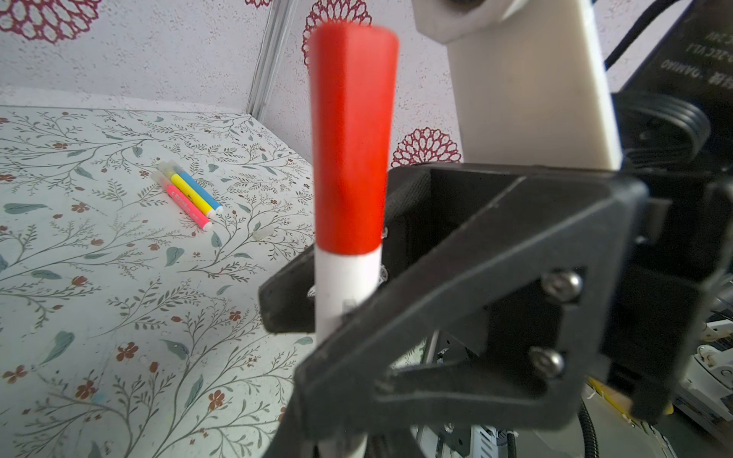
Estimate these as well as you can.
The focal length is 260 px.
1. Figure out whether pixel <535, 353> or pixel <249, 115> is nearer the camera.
pixel <535, 353>
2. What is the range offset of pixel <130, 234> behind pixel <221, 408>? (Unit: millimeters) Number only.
83
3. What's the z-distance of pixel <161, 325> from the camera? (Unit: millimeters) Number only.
279
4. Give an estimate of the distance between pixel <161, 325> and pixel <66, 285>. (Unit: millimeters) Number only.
99
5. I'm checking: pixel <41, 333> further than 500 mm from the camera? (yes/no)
No
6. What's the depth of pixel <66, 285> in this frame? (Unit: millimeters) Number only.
263
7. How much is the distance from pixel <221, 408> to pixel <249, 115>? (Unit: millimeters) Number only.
772
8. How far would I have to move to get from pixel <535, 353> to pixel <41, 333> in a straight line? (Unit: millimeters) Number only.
366
